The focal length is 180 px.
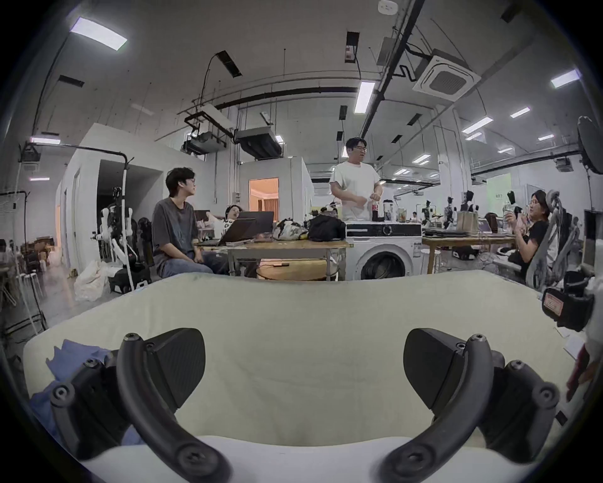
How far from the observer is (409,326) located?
423 millimetres

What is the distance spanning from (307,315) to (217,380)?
0.35m

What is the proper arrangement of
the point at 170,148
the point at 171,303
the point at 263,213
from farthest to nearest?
the point at 170,148 > the point at 263,213 > the point at 171,303

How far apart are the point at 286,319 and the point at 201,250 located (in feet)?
3.77

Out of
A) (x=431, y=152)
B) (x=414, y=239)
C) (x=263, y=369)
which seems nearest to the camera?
(x=263, y=369)

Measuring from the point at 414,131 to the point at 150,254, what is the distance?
35.714 feet

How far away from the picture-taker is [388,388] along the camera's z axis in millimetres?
229

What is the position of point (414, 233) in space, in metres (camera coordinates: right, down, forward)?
(0.800, -0.059, 1.110)

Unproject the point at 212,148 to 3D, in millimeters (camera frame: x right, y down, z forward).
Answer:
(-2918, -3057, 4896)

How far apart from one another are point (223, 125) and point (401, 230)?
15.341 ft

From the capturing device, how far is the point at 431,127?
471.4cm

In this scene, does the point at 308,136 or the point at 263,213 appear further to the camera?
the point at 308,136

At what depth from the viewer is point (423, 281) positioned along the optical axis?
2.497ft

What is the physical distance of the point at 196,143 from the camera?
13.907ft

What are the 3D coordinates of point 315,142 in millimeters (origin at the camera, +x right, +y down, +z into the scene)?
(660, -4813, 7766)

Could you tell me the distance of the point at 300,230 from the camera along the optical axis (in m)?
1.20

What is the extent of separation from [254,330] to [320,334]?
18.5 centimetres

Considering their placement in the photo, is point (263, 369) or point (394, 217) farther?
point (394, 217)

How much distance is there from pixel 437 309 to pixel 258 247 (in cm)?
93.3

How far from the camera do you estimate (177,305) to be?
54.8 cm

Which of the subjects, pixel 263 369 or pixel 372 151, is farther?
pixel 372 151

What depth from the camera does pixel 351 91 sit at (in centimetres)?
278.5

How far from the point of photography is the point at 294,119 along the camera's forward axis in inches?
243.84
